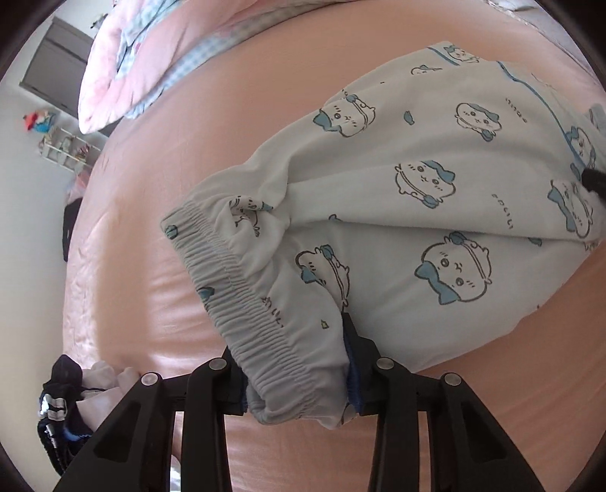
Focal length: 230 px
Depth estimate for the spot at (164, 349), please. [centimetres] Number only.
21.3

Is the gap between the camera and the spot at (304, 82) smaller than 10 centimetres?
nope

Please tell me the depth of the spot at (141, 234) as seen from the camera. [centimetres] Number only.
30.2

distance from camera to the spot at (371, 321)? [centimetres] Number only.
11.8

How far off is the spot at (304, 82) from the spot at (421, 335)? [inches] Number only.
11.8

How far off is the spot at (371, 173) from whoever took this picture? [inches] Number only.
5.5

